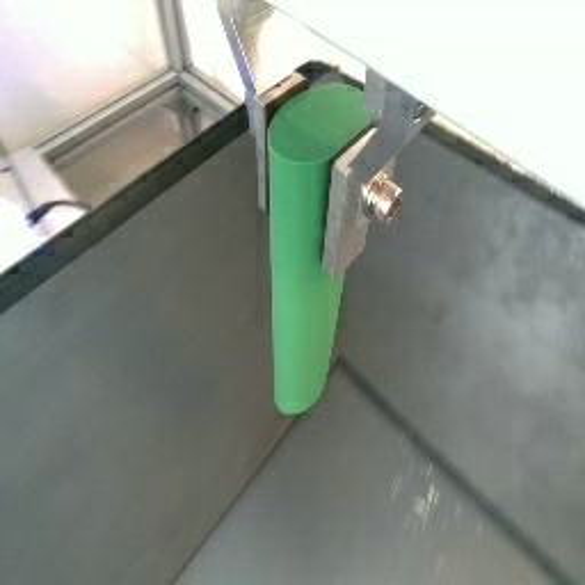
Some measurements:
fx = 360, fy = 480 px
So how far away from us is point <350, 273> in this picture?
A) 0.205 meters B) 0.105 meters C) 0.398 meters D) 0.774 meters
C) 0.398 meters
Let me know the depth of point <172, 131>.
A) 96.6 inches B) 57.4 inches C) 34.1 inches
C) 34.1 inches
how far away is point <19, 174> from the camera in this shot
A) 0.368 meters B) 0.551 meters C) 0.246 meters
B) 0.551 meters
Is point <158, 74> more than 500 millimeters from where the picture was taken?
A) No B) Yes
B) Yes
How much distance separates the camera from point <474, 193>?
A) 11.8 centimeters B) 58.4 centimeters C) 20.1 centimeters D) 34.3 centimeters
D) 34.3 centimeters
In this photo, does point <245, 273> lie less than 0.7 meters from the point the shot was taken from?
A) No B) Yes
B) Yes
